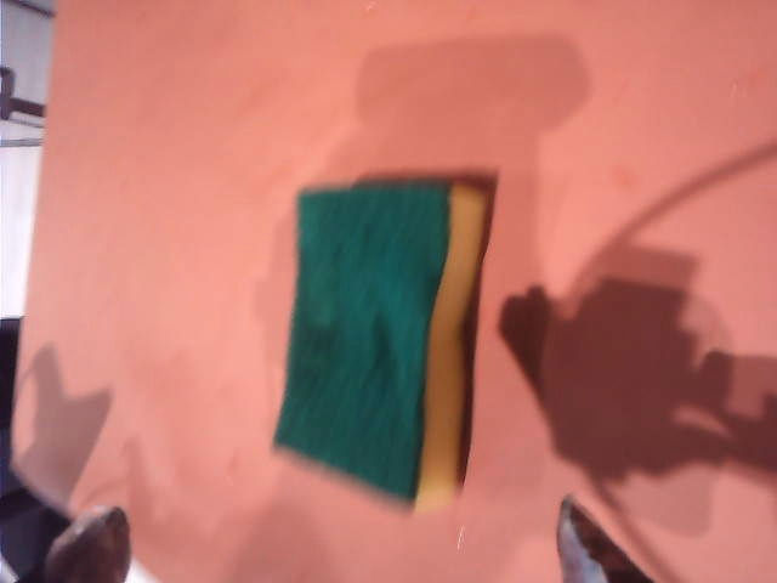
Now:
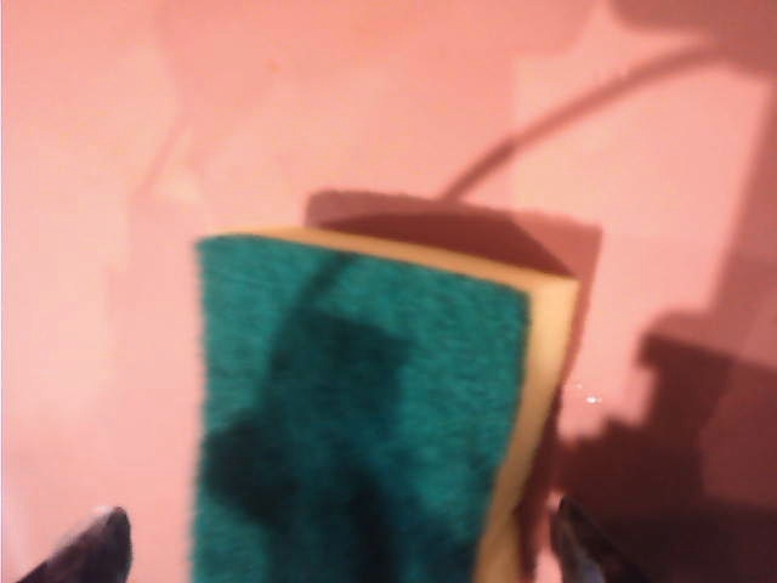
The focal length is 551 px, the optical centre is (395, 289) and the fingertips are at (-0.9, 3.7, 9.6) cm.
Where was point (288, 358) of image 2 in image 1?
[341, 249]
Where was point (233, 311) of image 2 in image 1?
[314, 228]
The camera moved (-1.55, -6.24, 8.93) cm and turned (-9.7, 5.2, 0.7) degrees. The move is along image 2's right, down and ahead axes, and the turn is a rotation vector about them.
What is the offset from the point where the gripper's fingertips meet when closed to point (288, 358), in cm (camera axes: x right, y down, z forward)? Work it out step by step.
Same point in image 1: (341, 249)
Lens distortion: small
With the camera's turn undone = (341, 249) rotated by (9.7, -5.2, -0.7) degrees = (287, 153)
Disparity in y = 153 − 358 = -205 px
Pixels from centre = 153 − 289 = -136 px
Depth = (focal length × move down − pixels from centre × move ahead) ÷ disparity = (551 × (-6.24) − (-136) × 8.93) ÷ (-205) = (-3438.24 − (-1214.48)) ÷ (-205) = -2223.76 ÷ (-205) = 10.8 cm
Right of the camera = (x − centre x) × depth ÷ focal length = (288 − 395) × 10.8 ÷ 551 = -2.1 cm
Down from the camera = (y − centre y) × depth ÷ focal length = (358 − 289) × 10.8 ÷ 551 = 1.4 cm
Offset = (right, down, depth) − fingertips = (-2.1, 1.4, 10.8) − (-0.9, 3.7, 9.6) = (-1.2, -2.3, 1.2) cm
Would closing now pinch that exact spot? no
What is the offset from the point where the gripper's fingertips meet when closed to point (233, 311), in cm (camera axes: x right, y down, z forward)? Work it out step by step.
Same point in image 1: (314, 228)
Lens distortion: small
With the camera's turn undone = (314, 228) rotated by (9.7, -5.2, -0.7) degrees = (257, 130)
Disparity in y = 130 − 311 = -181 px
Pixels from centre = 130 − 289 = -159 px
Depth = (focal length × move down − pixels from centre × move ahead) ÷ disparity = (551 × (-6.24) − (-159) × 8.93) ÷ (-181) = (-3438.24 − (-1419.87)) ÷ (-181) = -2018.37 ÷ (-181) = 11.2 cm
Right of the camera = (x − centre x) × depth ÷ focal length = (233 − 395) × 11.2 ÷ 551 = -3.3 cm
Down from the camera = (y − centre y) × depth ÷ focal length = (311 − 289) × 11.2 ÷ 551 = 0.4 cm
Offset = (right, down, depth) − fingertips = (-3.3, 0.4, 11.2) − (-0.9, 3.7, 9.6) = (-2.4, -3.3, 1.6) cm
Would closing now pinch that exact spot? no
